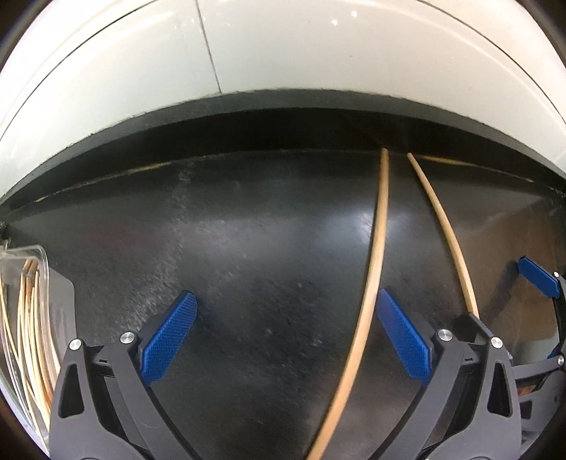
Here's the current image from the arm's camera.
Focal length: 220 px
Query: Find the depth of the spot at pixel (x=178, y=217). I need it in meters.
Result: 0.122 m from the camera.
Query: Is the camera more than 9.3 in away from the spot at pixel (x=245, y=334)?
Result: no
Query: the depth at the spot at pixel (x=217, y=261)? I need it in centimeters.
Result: It's about 11.4 cm away.
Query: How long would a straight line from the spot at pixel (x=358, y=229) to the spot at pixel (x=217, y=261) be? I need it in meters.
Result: 0.080 m
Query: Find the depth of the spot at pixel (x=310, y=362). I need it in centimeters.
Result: 9.6 cm from the camera.
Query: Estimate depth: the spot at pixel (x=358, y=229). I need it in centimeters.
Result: 11.8 cm, roughly.
